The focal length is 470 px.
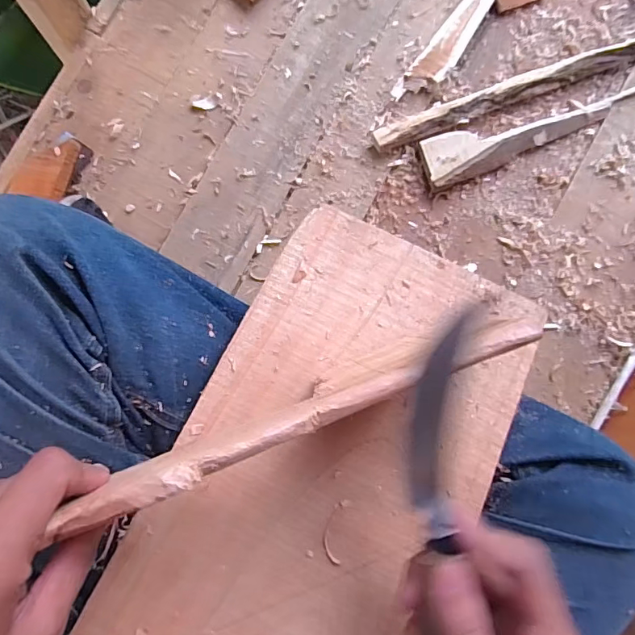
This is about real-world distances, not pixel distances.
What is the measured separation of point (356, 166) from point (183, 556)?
0.41m

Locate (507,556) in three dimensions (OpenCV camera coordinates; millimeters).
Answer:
(86, 109, 223)

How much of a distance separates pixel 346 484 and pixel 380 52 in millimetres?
463

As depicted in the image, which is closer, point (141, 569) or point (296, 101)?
point (141, 569)

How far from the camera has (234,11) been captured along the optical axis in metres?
0.51

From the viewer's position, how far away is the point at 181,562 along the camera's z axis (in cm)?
29.3

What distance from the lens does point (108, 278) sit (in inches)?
11.64

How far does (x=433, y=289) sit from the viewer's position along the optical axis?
1.170ft

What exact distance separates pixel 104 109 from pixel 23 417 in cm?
36.3

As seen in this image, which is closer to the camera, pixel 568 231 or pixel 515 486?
pixel 515 486

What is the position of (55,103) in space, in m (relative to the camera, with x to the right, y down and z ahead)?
(-0.280, -0.228, 0.489)

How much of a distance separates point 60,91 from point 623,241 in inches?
25.07

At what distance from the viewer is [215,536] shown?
299 millimetres

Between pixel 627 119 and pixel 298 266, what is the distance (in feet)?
1.50

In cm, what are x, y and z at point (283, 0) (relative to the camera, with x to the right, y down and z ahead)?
(-3.8, -35.3, 51.8)

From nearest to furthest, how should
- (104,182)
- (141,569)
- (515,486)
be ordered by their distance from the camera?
(141,569)
(515,486)
(104,182)

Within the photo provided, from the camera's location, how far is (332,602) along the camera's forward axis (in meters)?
0.30

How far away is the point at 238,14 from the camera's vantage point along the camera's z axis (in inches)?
20.17

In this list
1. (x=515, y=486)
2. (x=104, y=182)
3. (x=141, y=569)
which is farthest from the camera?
(x=104, y=182)

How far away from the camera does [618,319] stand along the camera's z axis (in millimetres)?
538

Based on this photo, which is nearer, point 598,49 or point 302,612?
point 302,612

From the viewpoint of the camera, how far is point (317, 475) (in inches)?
12.39

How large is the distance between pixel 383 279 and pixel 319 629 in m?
0.23
